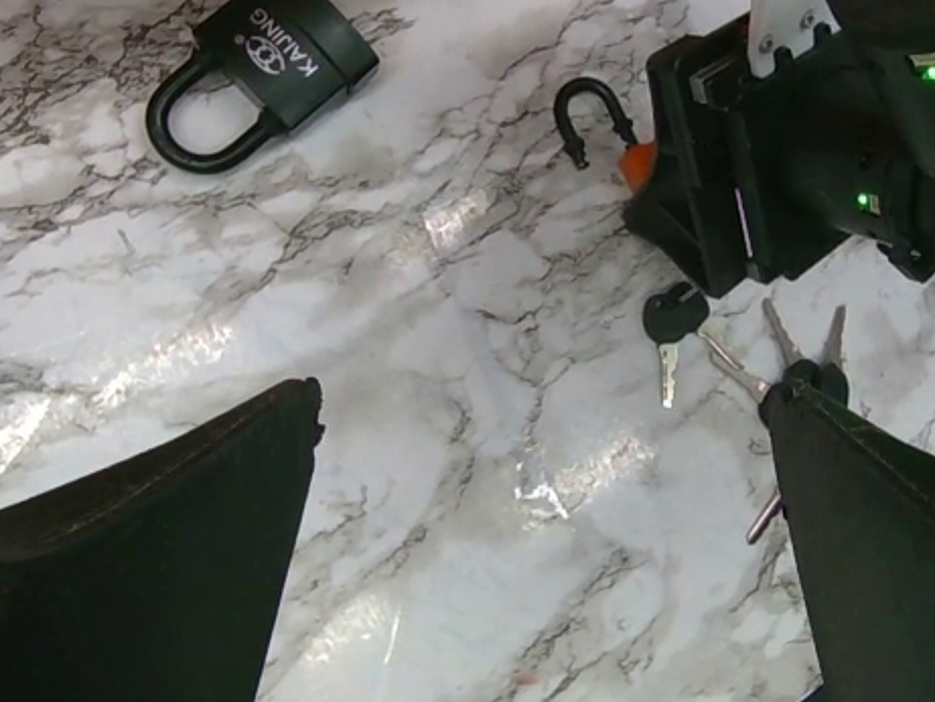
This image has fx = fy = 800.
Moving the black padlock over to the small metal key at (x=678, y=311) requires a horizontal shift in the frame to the right.
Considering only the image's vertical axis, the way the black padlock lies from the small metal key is up.
